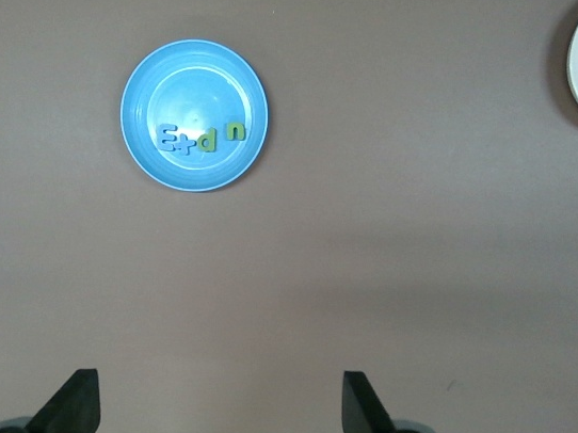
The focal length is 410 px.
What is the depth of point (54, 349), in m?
0.634
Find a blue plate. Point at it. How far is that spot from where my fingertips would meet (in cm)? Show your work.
Where the fingertips would meet: at (220, 394), depth: about 16.4 cm
Blue plate: at (138, 79), depth: about 55.5 cm
Ahead = object depth - fingertip depth = 55.5 - 16.4 = 39.1 cm
Right of the fingertips: about -13.6 cm
Down from the fingertips: about -27.6 cm
Distance = sqrt(ahead^2 + right^2 + down^2) = sqrt(39.1^2 + (-13.6)^2 + (-27.6)^2) = 49.8 cm
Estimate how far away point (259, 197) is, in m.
0.592
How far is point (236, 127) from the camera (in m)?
0.572
